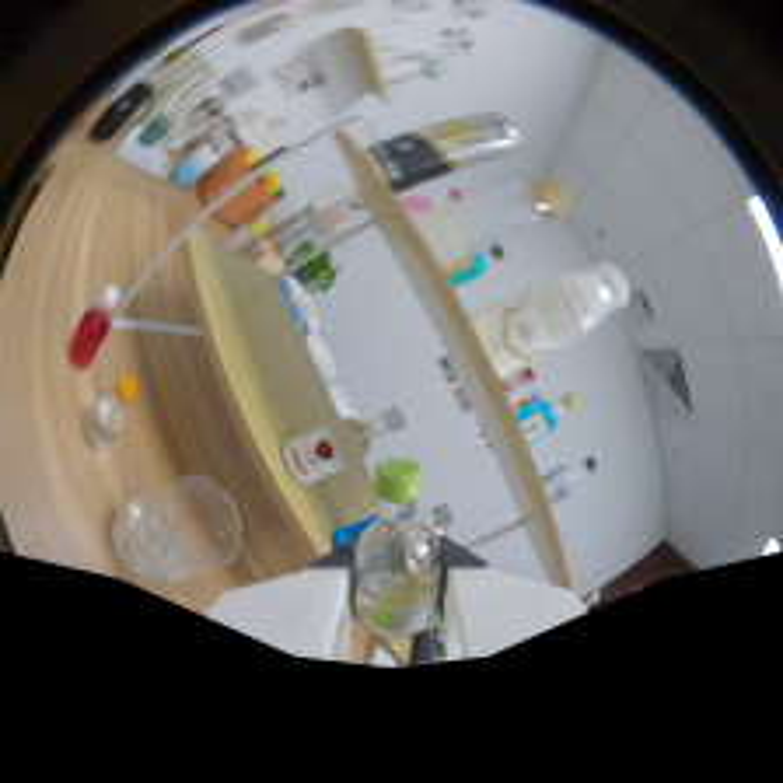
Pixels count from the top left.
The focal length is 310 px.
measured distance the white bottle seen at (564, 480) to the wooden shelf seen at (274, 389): 321 millimeters
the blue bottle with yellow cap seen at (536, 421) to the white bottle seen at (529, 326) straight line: 141 millimeters
